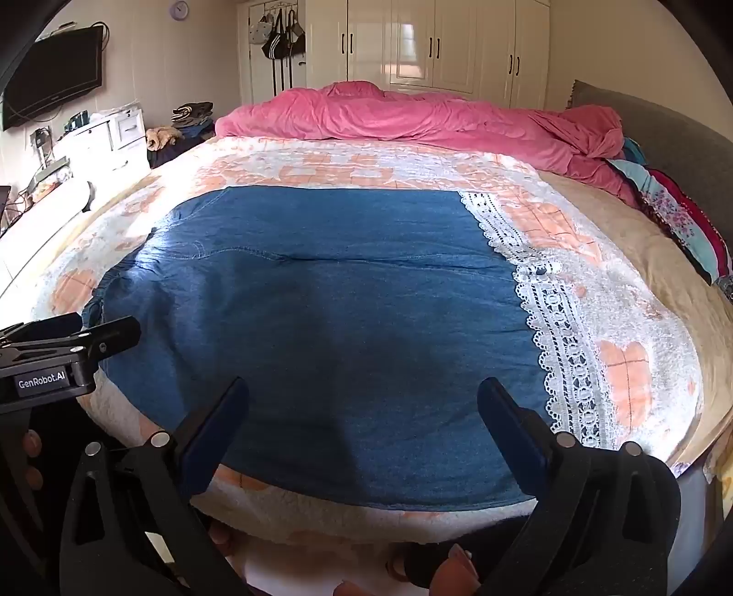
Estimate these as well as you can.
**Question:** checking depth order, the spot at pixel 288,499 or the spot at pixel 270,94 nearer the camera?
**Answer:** the spot at pixel 288,499

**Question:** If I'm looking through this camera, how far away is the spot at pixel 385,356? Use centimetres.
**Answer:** 18.6 centimetres

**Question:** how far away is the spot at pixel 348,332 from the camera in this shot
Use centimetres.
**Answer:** 20.1 centimetres

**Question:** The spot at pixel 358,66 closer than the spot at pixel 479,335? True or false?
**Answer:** false

